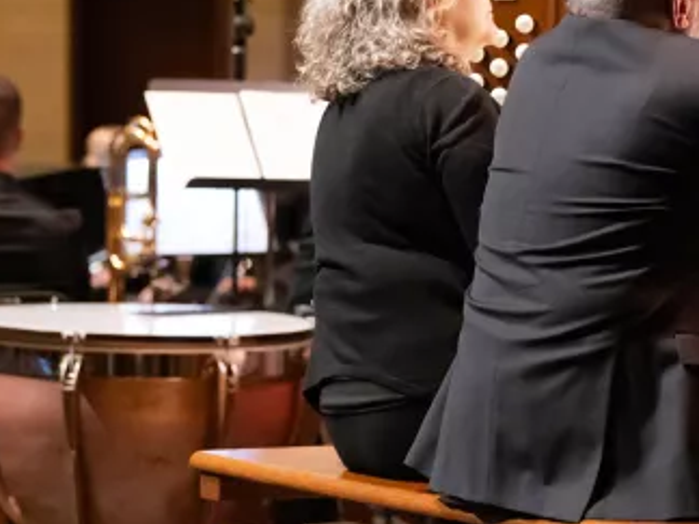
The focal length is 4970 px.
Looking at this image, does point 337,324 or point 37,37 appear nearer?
point 337,324

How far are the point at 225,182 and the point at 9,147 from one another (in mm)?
1953

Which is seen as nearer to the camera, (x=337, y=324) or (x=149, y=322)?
(x=337, y=324)

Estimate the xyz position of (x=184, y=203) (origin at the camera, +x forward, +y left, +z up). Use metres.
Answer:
(12.15, 0.40, 0.14)

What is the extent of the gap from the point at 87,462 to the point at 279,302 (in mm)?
5101

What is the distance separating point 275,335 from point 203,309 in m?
1.26

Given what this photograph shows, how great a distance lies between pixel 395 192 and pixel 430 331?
0.23 metres

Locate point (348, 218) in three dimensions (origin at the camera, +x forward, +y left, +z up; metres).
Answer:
(8.06, 0.00, 0.07)

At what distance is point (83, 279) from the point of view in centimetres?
1311

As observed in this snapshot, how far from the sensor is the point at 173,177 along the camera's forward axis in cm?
1117

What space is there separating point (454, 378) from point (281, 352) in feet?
12.6

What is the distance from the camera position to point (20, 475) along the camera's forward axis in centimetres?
1127

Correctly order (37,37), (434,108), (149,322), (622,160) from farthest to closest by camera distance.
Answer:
(37,37)
(149,322)
(434,108)
(622,160)

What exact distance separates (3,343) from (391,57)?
3.12m

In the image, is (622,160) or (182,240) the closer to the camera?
(622,160)

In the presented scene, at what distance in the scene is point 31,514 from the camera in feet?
37.3

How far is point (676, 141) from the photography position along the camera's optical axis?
21.8ft

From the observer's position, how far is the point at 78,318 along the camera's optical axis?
447 inches

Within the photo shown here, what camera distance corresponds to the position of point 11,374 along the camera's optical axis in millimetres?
11083

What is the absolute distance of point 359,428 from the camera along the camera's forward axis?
25.7ft

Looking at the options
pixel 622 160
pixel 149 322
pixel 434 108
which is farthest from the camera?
pixel 149 322

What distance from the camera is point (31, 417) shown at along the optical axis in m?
11.1

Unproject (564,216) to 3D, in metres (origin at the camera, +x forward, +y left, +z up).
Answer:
(6.79, -0.29, 0.06)
